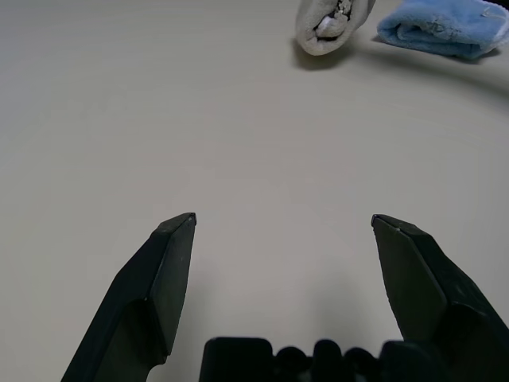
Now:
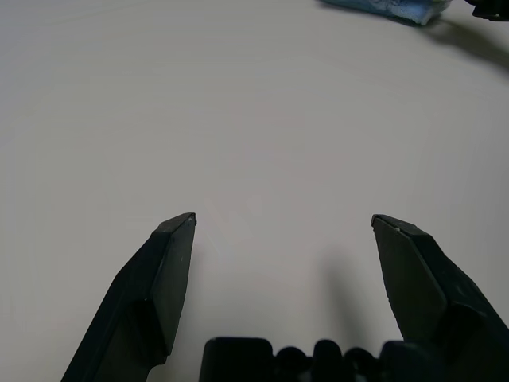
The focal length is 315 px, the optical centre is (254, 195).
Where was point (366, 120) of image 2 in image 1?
[422, 150]
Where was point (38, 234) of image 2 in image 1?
[118, 242]
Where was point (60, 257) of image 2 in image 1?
hidden
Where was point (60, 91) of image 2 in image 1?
[137, 118]
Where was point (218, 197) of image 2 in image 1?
[275, 219]
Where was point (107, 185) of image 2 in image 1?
[176, 203]
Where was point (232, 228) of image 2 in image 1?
[288, 249]
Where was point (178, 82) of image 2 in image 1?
[239, 110]
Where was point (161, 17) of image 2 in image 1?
[224, 51]
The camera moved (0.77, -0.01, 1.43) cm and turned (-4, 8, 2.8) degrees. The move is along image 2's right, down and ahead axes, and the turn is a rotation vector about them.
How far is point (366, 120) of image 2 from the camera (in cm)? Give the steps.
In image 1: (422, 150)
Lens distortion: small
Without the rotation = (422, 150) rotated by (4, -8, -2.8) degrees = (368, 124)
Disparity in y = 124 - 120 = 4 px, too small to triangulate
Depth: about 28.1 cm
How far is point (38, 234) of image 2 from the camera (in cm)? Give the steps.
In image 1: (118, 242)
Lens distortion: small
Without the rotation = (118, 242) rotated by (4, -8, -2.8) degrees = (66, 230)
Disparity in x = 66 - 38 = 28 px
Pixels from centre = 66 - 254 = -188 px
Depth = (focal length * move right - pixels from centre * move ahead) / disparity = (315 * 0.77 - (-188) * 1.43) / 28 = (242.55 - (-268.84)) / 28 = 511.39 / 28 = 18.3 cm
